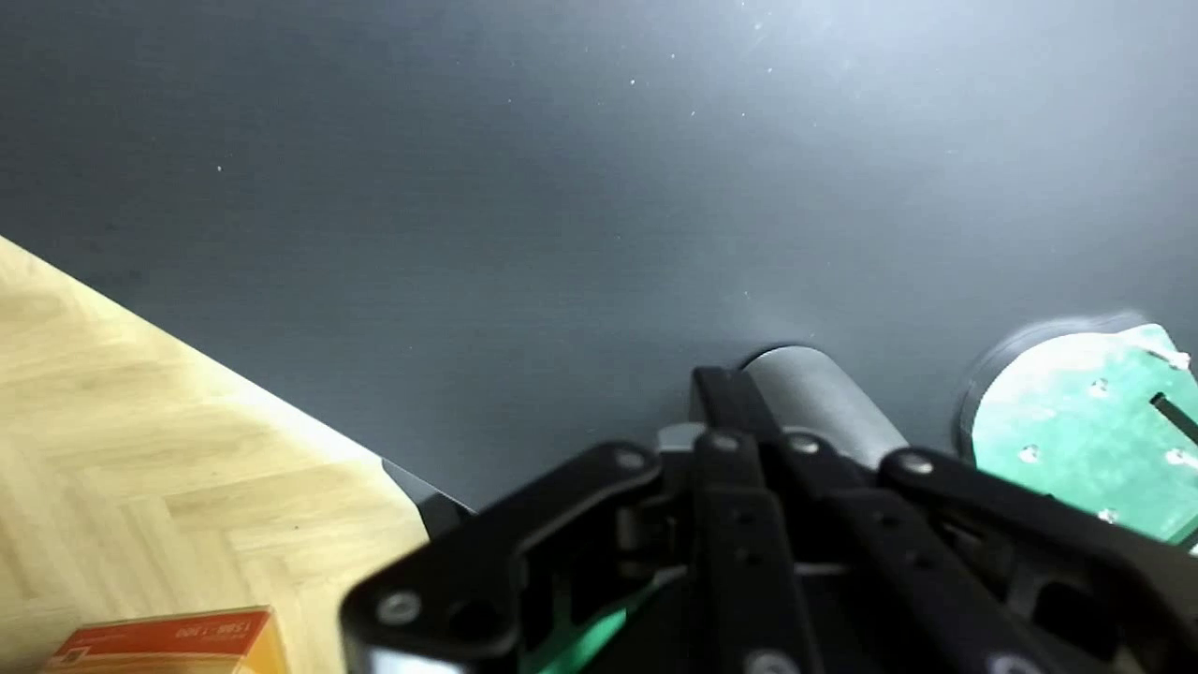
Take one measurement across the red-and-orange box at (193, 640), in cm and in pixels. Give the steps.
Physical span ≈ 48.8 cm
Edge pixels: (65, 640), (281, 640)
Apparent span = 281 - 65 = 216 px
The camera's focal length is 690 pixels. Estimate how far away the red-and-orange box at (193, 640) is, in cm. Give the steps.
Distance from the camera = focal length * physical span / apparent span = 690 * 48.8 / 216 = 155.9 cm
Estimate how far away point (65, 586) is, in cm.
145.0
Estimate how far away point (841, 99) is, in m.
0.47
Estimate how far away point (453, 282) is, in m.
0.49
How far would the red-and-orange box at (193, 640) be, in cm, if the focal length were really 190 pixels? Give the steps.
Distance from the camera = focal length * physical span / apparent span = 190 * 48.8 / 216 = 42.9 cm
